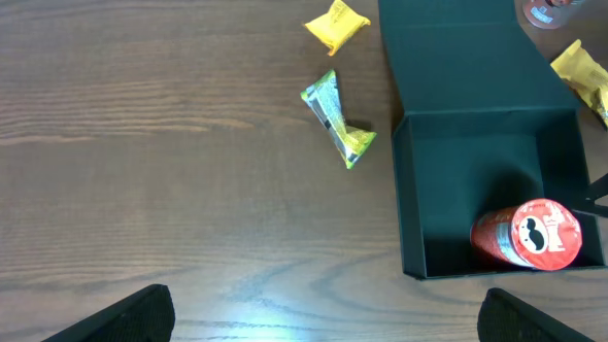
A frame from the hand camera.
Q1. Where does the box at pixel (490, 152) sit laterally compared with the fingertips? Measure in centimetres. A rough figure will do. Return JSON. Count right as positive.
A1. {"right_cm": 22}

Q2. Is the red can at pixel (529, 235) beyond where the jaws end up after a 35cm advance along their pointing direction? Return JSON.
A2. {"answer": false}

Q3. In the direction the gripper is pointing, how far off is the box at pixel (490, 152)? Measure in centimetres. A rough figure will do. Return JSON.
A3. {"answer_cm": 35}

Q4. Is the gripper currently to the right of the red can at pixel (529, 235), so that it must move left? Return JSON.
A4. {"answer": false}

